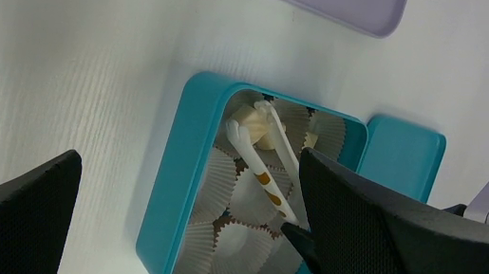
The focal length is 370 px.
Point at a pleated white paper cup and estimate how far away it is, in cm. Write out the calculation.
Position in the image: (243, 246)
Edges: (215, 249), (267, 255)
Apparent span = sqrt((267 - 215)^2 + (255 - 249)^2) = 52 px
Actual span ≈ 5.2 cm
Depth = focal length * actual span / apparent span = 370 * 5.2 / 52 = 37.0 cm
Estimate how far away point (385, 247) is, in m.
0.080
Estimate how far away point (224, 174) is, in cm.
32.4
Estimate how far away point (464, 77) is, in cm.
53.9
